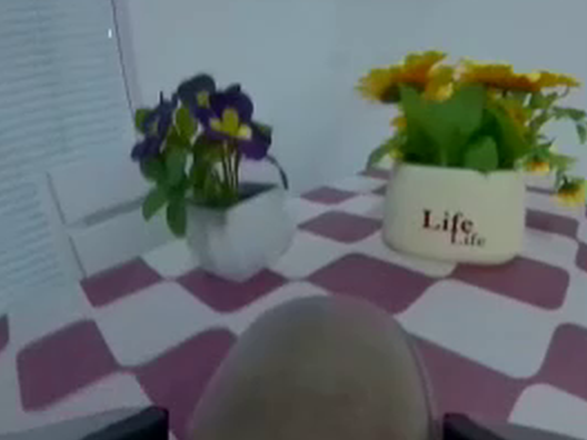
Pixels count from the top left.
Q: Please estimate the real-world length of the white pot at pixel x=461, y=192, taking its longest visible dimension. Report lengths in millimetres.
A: 109 mm.
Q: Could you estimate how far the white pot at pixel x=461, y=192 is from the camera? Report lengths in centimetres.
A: 22.6 cm.
